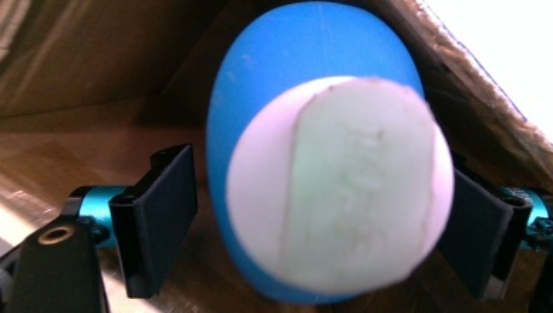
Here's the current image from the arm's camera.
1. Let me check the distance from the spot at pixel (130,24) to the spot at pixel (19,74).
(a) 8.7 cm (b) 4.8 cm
b
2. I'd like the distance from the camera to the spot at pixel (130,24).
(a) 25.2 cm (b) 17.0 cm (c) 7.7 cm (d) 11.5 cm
d
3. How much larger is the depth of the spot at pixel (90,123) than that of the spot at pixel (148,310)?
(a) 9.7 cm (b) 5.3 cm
b
